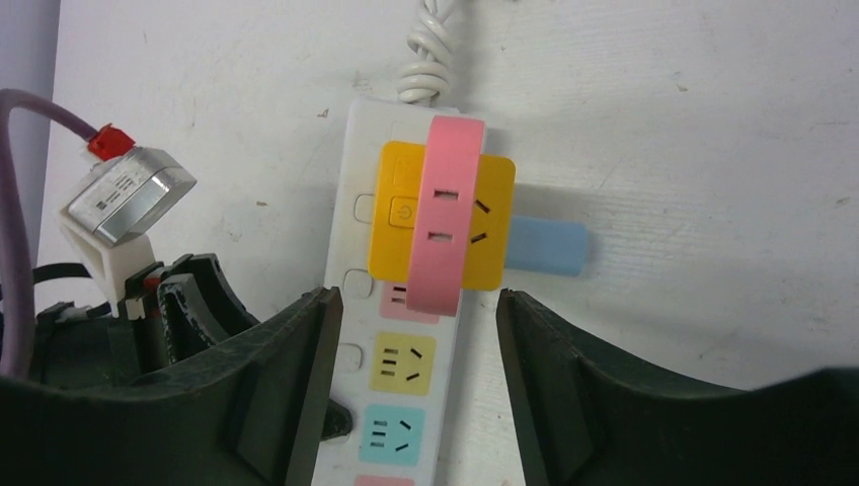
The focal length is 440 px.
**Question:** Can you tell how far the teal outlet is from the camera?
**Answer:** About 250 millimetres.

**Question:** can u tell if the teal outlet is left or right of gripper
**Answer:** Left.

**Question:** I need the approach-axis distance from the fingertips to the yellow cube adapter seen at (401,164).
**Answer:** About 59 millimetres.

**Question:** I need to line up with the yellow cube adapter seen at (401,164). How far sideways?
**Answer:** 7 millimetres to the left.

